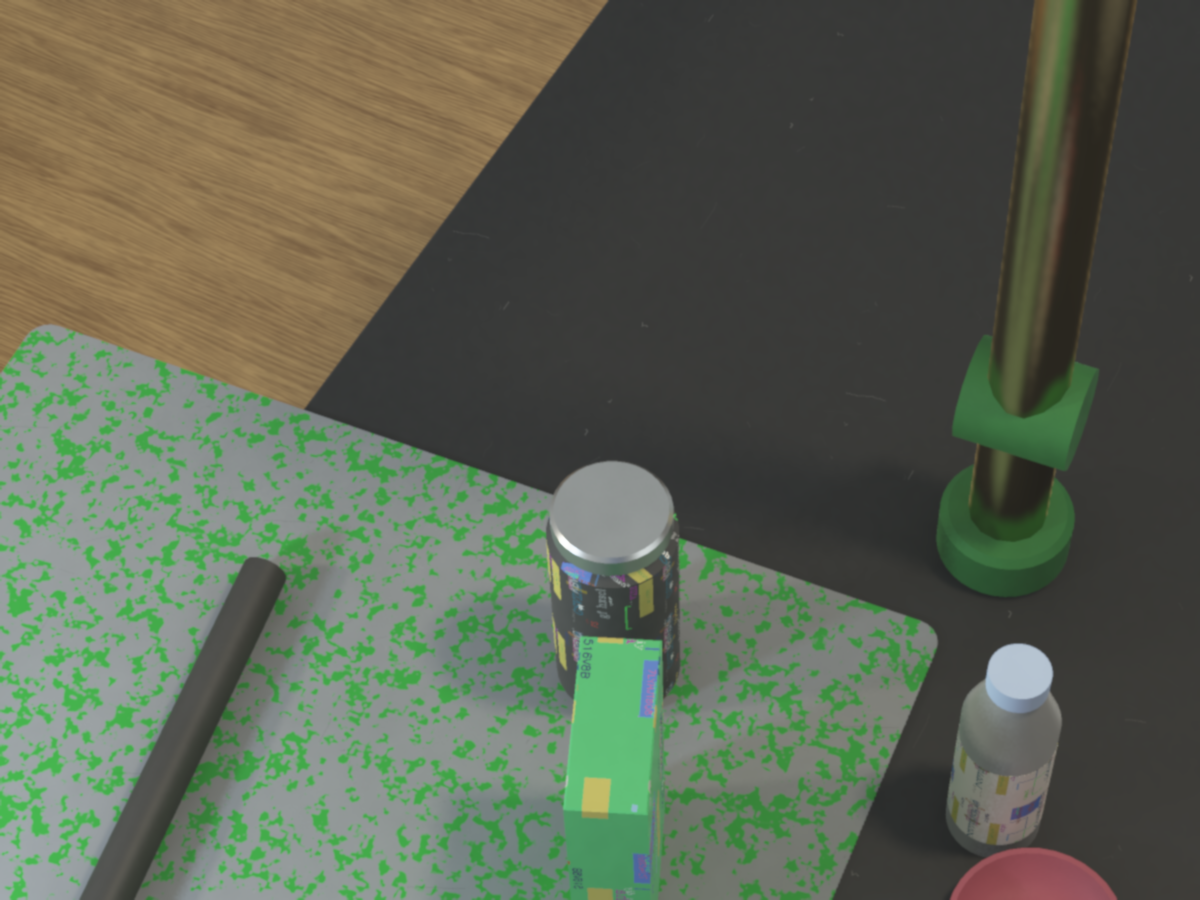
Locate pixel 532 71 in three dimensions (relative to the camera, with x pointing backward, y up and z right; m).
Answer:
(-2.800, 0.388, -0.069)

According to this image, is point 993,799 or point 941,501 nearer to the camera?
point 993,799

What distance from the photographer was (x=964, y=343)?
1.576 meters

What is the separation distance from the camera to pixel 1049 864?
136.9cm

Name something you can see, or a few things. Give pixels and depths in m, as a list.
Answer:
- box [616, 771]: 1.234 m
- jar [613, 564]: 1.315 m

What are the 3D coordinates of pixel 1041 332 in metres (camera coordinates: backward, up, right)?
(-1.299, 0.056, 0.210)

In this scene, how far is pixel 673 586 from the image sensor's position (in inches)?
53.60

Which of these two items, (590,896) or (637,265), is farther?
(637,265)

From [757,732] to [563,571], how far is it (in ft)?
0.537

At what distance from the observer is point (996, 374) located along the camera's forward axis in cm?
134.8

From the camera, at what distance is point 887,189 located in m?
1.644

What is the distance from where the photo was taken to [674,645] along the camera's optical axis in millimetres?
1408

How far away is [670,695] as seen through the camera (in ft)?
4.738

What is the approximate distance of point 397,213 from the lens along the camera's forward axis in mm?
2696

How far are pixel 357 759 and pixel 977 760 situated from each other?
1.076ft

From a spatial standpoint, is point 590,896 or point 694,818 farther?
point 694,818

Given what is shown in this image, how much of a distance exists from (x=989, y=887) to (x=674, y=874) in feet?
0.518
